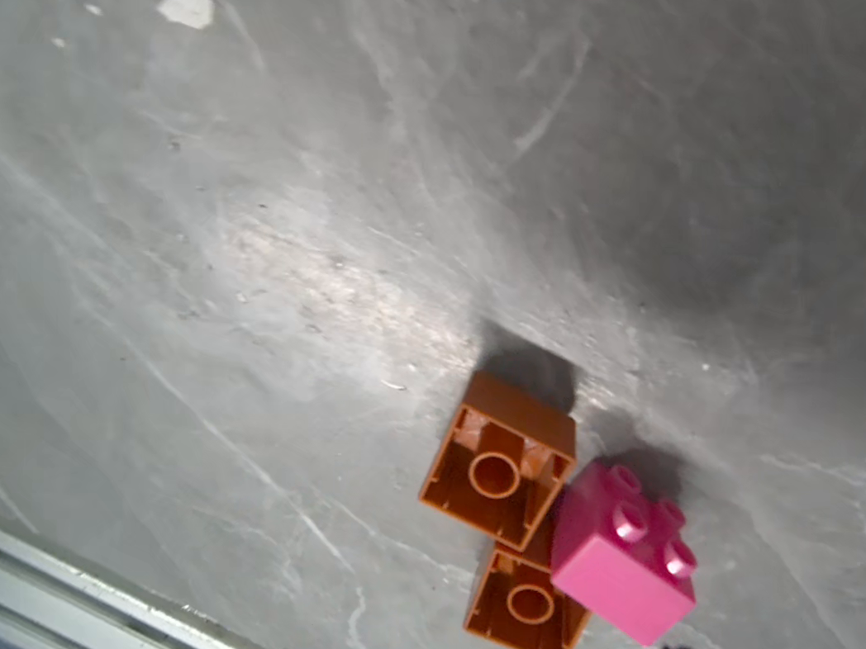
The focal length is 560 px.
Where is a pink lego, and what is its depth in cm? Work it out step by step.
Position in the image: (625, 564)
Endpoints: (589, 609), (660, 500)
Size in the image = sqrt((660 - 589)**2 + (609 - 500)**2) = 130 px
True size ~ 3.3 cm
Distance = focal length * true size / size in the image = 560 * 3.3 / 130 = 14.2 cm
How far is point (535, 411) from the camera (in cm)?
15.0
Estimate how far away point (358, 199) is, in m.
0.14
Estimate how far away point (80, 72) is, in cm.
14.5
